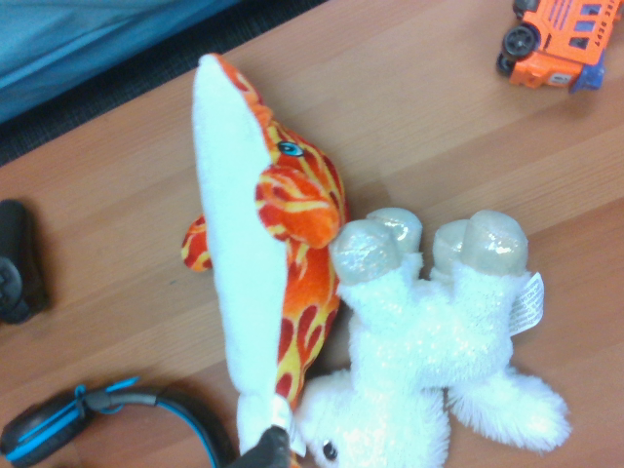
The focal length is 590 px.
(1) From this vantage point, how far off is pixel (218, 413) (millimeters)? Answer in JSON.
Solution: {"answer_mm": 448}
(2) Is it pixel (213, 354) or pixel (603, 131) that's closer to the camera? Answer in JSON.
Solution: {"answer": "pixel (603, 131)"}
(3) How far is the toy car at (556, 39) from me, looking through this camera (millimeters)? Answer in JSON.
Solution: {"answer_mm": 357}
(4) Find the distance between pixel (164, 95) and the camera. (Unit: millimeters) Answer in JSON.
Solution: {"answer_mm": 467}
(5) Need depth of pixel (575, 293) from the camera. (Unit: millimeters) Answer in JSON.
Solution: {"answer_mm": 389}
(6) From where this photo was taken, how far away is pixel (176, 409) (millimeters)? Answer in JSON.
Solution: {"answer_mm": 427}
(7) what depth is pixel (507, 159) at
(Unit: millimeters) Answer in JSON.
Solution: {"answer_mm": 402}
